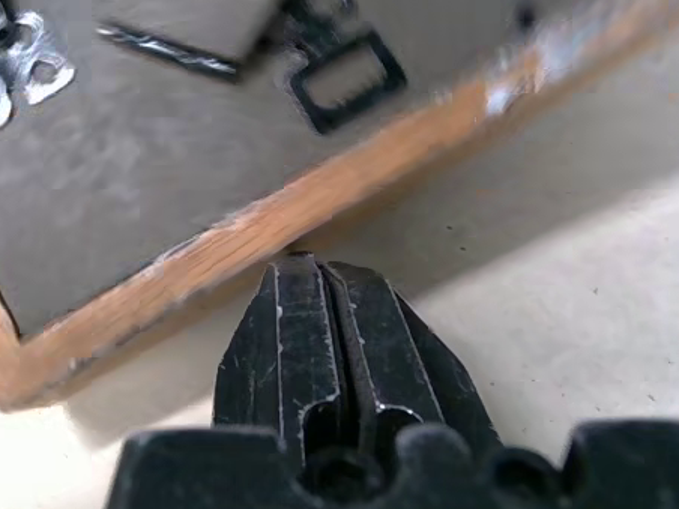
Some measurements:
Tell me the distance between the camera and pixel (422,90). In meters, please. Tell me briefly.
Approximately 0.11 m.

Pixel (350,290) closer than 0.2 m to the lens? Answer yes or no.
Yes

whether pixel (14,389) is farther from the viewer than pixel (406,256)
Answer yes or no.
No

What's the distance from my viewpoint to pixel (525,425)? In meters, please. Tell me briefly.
Somewhere near 0.11 m.

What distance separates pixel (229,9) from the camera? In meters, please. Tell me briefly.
About 0.12 m from the camera.

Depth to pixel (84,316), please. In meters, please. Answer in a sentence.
It's about 0.10 m away.

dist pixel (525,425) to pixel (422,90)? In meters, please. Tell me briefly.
Looks like 0.06 m.

